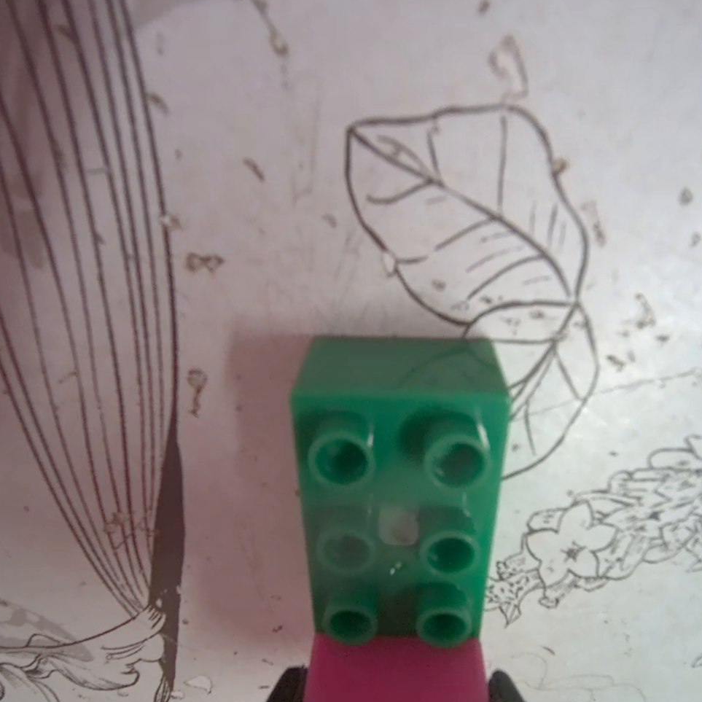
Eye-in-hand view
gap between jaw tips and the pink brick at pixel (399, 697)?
~11 mm
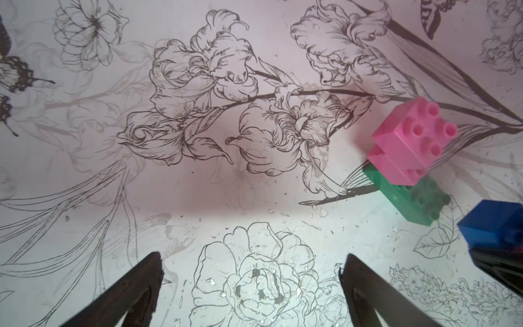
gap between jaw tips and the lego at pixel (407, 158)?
~116 mm
